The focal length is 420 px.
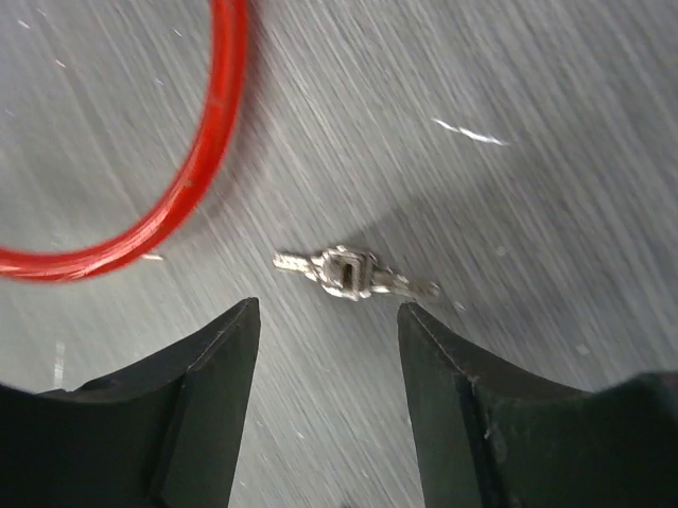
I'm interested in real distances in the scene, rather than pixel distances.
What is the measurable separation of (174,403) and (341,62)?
12.7 centimetres

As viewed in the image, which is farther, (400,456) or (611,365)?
(400,456)

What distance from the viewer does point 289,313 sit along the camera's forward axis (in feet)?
0.59

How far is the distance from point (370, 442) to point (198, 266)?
4.31 inches

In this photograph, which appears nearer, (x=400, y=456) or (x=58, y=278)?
(x=400, y=456)

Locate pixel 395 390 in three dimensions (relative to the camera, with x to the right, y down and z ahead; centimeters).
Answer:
(2.3, 5.5, 16.7)

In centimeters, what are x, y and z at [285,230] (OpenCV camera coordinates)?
(-2.2, -1.0, 17.2)

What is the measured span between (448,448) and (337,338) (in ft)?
0.29

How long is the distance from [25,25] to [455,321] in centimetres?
24.7

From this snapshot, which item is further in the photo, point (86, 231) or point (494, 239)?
point (86, 231)

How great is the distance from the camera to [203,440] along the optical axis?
3.43 inches

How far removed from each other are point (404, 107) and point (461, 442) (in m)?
0.11

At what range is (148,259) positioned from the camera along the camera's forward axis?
0.667 ft

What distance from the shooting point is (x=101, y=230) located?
0.21m

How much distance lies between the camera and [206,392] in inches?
3.51

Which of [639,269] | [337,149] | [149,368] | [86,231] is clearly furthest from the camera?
[86,231]

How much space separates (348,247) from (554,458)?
0.12 m

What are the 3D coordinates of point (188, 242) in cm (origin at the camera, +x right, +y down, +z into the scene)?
(-7.0, -0.5, 19.2)

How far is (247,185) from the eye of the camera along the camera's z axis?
0.17 m

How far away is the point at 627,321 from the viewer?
13.2 centimetres

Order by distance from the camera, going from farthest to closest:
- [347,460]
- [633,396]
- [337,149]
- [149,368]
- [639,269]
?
[347,460], [337,149], [639,269], [149,368], [633,396]

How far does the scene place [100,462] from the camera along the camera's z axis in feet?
0.18

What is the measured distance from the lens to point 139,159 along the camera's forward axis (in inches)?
7.63
